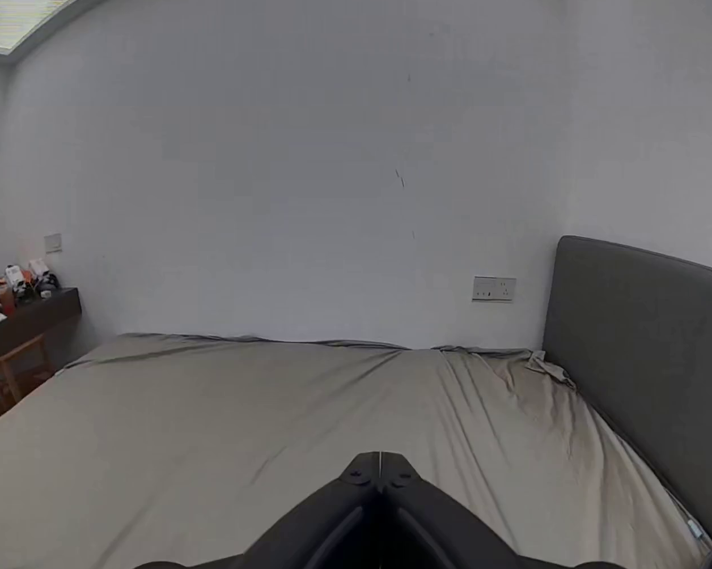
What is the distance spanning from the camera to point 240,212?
46.25 inches

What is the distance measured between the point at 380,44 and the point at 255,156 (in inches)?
24.66

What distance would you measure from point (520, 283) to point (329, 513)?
1291 mm

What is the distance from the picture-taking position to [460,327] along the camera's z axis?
4.042 feet

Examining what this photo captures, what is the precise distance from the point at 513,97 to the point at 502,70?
0.120 meters

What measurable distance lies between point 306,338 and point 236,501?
802 mm

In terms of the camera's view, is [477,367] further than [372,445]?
Yes

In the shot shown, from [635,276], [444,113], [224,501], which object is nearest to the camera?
[224,501]

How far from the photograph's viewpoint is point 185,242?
1211mm

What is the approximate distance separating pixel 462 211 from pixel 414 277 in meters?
0.308

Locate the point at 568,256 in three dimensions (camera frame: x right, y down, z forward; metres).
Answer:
(0.770, -0.123, 1.013)

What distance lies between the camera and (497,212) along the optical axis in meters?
1.123

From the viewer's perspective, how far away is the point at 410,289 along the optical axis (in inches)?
47.62

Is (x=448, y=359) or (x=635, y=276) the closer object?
(x=635, y=276)

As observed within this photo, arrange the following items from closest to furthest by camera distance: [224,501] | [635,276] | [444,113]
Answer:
[224,501] < [635,276] < [444,113]

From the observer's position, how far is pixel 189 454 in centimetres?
61.7

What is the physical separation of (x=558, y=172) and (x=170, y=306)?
170.0cm

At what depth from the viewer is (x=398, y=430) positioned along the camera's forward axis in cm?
74.1

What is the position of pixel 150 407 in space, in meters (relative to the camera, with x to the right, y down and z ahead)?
(-0.607, 0.336, 0.773)

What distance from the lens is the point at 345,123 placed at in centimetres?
108.5

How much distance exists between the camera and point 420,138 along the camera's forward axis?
1082 mm

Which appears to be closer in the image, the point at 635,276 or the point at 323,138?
the point at 635,276

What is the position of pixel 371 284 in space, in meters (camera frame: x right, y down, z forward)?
(0.056, 0.001, 1.212)
